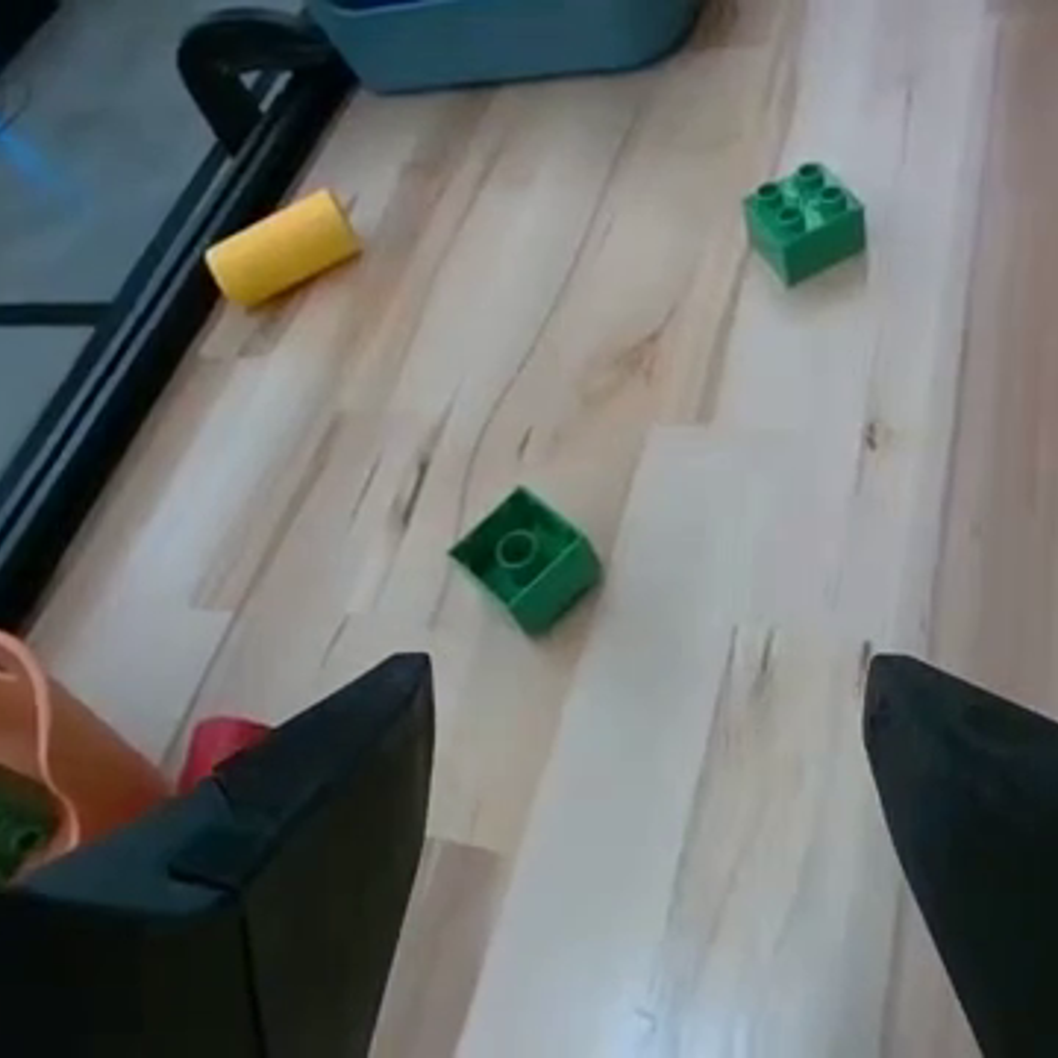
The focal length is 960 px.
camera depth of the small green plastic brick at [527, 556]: 29.7 cm
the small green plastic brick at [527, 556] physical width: 3.9 cm
